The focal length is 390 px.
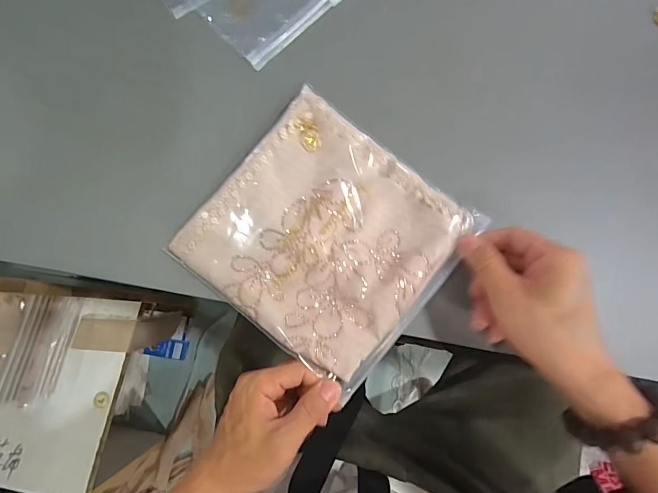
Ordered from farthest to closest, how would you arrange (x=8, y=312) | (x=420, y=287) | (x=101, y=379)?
(x=101, y=379) → (x=8, y=312) → (x=420, y=287)

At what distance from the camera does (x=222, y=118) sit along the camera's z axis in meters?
0.429

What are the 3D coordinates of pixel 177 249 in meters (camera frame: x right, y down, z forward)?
(-0.129, 0.003, 0.333)

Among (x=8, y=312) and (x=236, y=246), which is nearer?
(x=236, y=246)

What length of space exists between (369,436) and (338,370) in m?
0.147

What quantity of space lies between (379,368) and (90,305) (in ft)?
2.132

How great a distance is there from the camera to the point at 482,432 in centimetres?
42.5

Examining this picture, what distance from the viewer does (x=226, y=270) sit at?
32.6 centimetres

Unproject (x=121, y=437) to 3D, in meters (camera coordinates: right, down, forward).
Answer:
(-0.495, 0.455, 0.926)

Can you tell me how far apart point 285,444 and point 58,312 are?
55.6cm

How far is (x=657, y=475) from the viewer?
240 millimetres

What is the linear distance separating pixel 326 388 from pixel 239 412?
0.230 feet

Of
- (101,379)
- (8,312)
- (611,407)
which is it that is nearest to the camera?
(611,407)

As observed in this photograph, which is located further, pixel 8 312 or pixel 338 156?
pixel 8 312

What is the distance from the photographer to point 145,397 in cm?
96.4

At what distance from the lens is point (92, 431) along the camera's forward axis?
2.124 feet

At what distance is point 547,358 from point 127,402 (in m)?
0.961

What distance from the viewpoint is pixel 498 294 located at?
0.287 meters

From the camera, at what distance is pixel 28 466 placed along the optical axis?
638 mm

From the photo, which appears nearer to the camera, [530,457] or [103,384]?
[530,457]

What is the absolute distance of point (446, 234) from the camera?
0.325 metres

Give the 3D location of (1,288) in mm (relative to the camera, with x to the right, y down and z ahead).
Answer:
(-340, 44, 404)

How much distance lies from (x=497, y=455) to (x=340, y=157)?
35.2cm
